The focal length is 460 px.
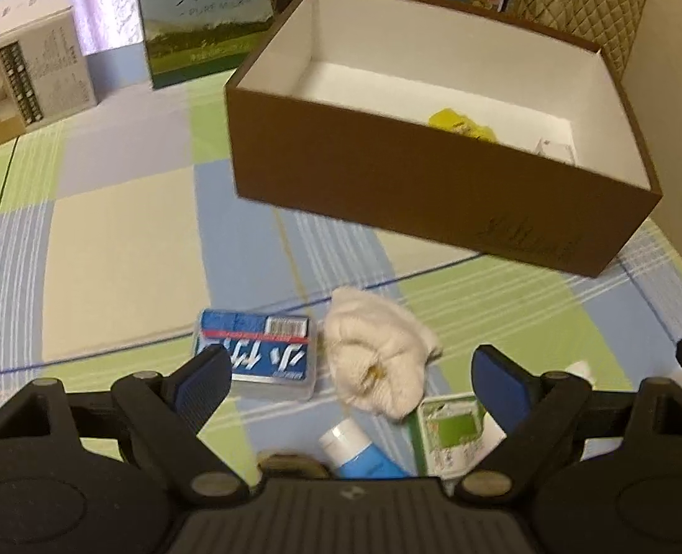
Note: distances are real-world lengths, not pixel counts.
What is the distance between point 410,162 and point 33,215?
0.352 meters

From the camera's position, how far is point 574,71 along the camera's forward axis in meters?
0.448

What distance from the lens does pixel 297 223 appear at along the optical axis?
39.4 cm

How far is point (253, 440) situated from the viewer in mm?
292

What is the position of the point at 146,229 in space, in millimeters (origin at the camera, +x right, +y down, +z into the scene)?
(-169, -39, 378)

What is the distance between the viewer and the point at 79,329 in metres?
0.322

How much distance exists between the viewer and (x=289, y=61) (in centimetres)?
44.0

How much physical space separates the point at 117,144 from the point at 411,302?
13.31 inches

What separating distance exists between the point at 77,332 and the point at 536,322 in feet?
1.205

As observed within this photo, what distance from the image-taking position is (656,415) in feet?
0.248

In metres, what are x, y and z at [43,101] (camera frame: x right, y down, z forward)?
(-0.338, -0.189, 0.414)

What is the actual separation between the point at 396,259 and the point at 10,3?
1.724 feet

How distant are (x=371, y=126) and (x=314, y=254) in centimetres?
11.9

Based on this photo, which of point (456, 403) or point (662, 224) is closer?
point (456, 403)

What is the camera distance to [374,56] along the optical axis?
0.507 m

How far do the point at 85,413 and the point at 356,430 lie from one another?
211mm

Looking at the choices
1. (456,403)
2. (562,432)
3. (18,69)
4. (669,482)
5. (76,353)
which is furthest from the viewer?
(18,69)

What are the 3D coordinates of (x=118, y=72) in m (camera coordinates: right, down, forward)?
(-0.289, -0.256, 0.502)

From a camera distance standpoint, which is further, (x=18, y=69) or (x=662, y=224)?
(x=662, y=224)

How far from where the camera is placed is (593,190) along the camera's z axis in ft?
0.981

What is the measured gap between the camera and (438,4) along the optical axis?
1.419 ft

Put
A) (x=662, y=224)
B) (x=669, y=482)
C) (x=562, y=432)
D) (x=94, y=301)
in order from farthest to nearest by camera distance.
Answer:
1. (x=662, y=224)
2. (x=94, y=301)
3. (x=562, y=432)
4. (x=669, y=482)

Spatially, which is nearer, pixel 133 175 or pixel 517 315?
pixel 517 315
